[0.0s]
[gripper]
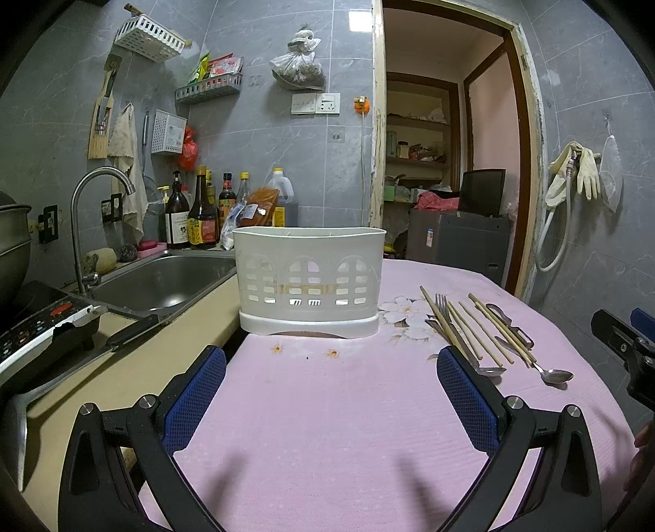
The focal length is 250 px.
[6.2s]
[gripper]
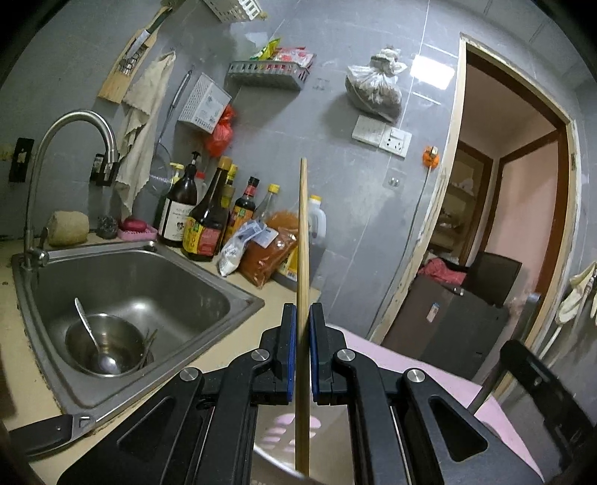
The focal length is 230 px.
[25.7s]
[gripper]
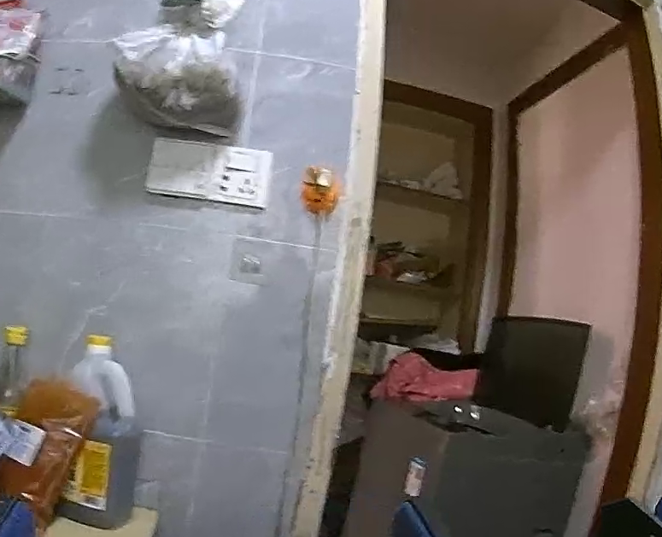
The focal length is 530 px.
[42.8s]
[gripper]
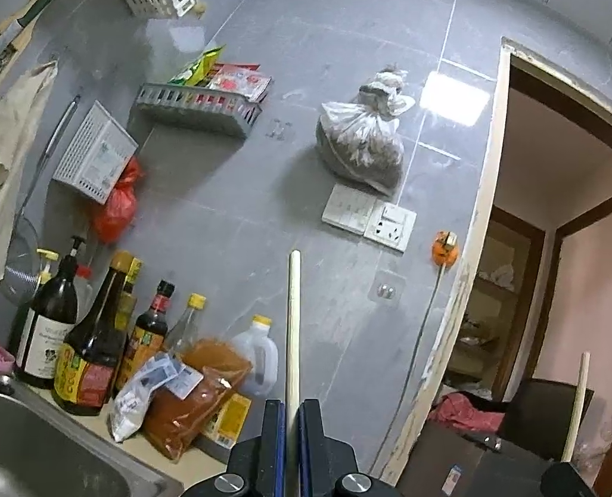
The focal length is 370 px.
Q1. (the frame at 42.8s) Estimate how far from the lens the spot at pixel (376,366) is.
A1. 636 millimetres

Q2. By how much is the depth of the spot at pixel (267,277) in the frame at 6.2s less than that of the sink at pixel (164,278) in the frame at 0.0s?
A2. 84 millimetres

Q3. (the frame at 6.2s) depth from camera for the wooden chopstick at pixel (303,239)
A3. 158 millimetres

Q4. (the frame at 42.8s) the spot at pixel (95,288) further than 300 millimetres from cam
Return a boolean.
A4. true

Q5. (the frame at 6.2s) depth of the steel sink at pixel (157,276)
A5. 477 millimetres

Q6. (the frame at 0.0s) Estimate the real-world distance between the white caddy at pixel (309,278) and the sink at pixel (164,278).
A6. 595 millimetres

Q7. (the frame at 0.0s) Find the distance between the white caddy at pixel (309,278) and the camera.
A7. 281 millimetres

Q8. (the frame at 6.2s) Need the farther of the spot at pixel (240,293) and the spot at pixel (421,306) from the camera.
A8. the spot at pixel (421,306)

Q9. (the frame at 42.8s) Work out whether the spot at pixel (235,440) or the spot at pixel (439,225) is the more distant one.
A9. the spot at pixel (439,225)

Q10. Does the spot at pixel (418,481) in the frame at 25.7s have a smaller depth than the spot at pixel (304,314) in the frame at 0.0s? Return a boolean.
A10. false

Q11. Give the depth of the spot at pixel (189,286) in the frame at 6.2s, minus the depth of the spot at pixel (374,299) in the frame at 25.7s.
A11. -1659 millimetres

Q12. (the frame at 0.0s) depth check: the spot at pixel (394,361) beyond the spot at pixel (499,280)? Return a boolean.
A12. false

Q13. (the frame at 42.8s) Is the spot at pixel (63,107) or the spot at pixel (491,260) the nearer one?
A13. the spot at pixel (63,107)

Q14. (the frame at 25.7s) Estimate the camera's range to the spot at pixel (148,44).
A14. 645 millimetres

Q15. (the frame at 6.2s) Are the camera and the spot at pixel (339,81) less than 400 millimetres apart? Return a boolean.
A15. false

